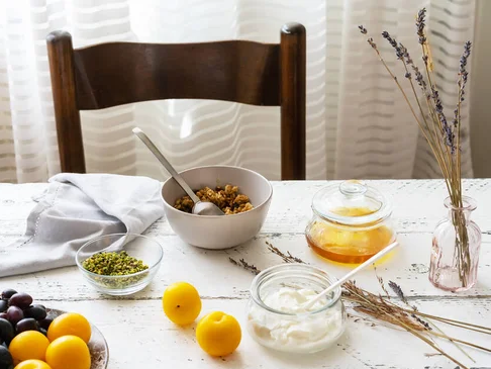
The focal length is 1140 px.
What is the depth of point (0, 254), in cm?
145.9
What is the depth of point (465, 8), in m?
1.99
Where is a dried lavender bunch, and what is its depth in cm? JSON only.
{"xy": [435, 121], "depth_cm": 129.6}
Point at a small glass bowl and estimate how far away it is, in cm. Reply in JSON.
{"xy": [295, 323], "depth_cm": 126.9}
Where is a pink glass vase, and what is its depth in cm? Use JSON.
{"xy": [456, 249], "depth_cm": 135.9}
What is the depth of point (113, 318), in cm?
134.3
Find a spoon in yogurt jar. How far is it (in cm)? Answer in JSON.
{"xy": [351, 274], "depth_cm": 129.0}
